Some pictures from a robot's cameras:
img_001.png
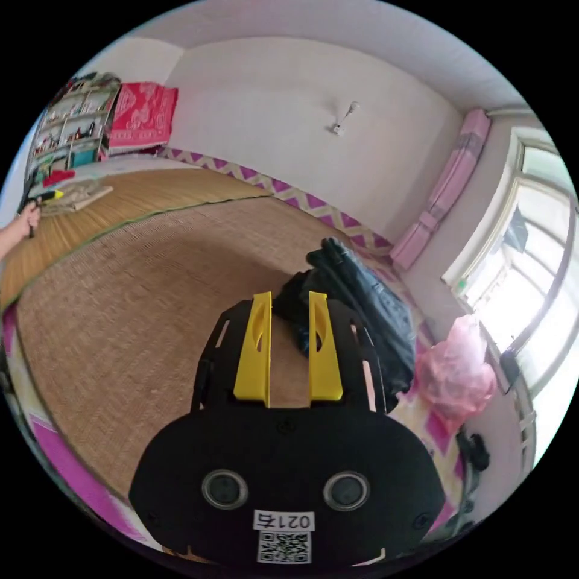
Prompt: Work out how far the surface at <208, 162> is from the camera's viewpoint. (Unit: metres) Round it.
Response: Depth: 1.86 m.

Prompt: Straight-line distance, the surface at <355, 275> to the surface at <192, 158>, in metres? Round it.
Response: Estimated: 2.99 m.

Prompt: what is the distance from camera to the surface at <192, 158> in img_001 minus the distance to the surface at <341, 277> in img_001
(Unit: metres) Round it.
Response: The surface at <192, 158> in img_001 is farther by 1.39 m.

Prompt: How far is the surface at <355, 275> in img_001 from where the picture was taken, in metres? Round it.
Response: I'd estimate 0.44 m.

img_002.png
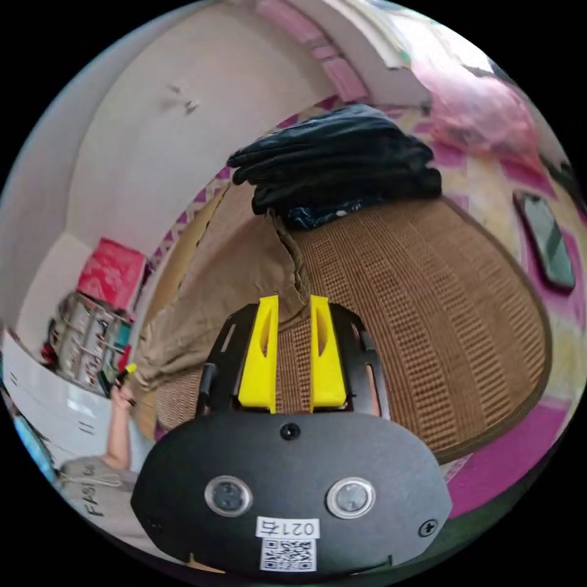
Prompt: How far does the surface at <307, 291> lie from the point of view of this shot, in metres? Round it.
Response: Roughly 0.35 m from the viewpoint.

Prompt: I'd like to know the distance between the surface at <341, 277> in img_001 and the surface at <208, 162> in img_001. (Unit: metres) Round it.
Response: About 2.71 m apart.

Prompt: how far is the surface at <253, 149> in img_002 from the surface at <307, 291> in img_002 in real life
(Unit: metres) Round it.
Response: The distance is about 0.40 m.

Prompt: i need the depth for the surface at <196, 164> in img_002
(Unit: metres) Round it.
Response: It's about 1.60 m away.

